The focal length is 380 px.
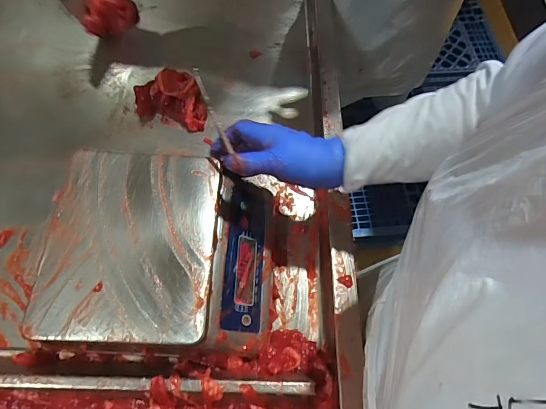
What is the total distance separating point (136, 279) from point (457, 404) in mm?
329

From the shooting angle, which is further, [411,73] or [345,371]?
[411,73]

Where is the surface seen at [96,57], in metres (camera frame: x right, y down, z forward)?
(-0.328, -0.274, 0.697)

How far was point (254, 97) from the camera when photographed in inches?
26.49

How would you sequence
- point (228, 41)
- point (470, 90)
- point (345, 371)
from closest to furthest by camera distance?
point (470, 90) → point (345, 371) → point (228, 41)

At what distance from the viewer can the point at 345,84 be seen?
994 millimetres

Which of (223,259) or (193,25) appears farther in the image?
(193,25)

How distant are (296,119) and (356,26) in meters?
0.299

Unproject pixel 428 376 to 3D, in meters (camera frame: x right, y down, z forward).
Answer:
(0.087, 0.096, 0.209)

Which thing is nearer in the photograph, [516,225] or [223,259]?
[516,225]

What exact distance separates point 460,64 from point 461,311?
1.530m

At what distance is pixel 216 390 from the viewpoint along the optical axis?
1.401 feet

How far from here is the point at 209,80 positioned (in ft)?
2.203

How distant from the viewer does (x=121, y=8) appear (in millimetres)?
709

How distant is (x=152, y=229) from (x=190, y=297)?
93 mm

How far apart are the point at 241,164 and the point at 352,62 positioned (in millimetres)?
612

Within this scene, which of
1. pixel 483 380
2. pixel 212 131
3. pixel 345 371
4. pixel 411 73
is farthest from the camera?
pixel 411 73

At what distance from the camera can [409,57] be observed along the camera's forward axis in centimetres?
93.4

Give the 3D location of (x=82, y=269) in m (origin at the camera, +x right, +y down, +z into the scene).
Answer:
(-0.208, 0.071, 0.412)

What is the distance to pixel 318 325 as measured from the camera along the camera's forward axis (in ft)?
1.690

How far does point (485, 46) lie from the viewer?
154.4cm

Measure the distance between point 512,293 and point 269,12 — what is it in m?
0.733

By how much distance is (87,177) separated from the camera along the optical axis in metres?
0.458
